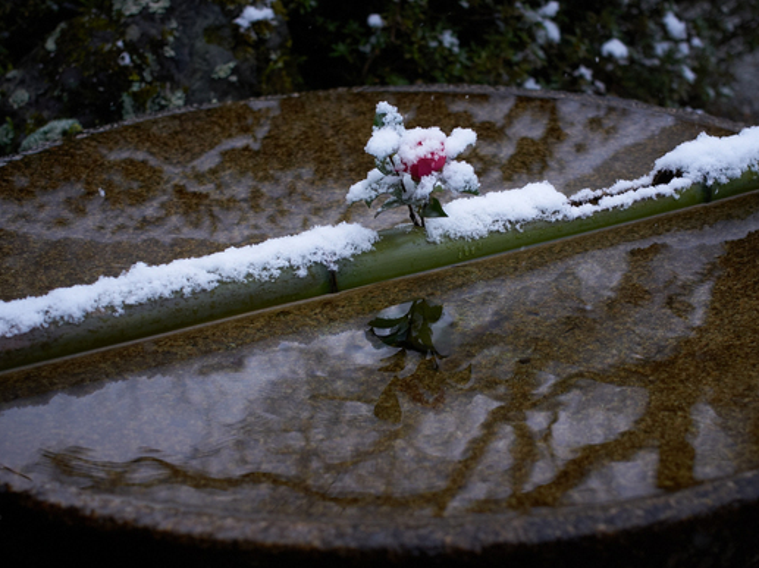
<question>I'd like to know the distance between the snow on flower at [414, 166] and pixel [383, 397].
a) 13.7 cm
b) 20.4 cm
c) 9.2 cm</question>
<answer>b</answer>
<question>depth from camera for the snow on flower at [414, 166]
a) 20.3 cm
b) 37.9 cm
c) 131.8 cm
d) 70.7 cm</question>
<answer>d</answer>
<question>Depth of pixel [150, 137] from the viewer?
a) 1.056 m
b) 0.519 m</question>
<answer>a</answer>
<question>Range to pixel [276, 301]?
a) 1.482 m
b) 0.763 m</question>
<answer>b</answer>
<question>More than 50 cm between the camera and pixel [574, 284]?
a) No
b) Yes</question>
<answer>b</answer>
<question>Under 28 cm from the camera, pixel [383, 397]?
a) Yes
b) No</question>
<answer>b</answer>
